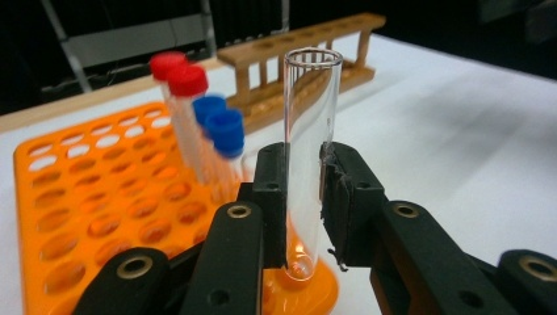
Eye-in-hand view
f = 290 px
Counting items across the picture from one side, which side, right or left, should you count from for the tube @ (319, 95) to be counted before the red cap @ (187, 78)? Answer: Right.
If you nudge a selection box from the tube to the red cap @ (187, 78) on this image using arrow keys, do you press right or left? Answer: Left.
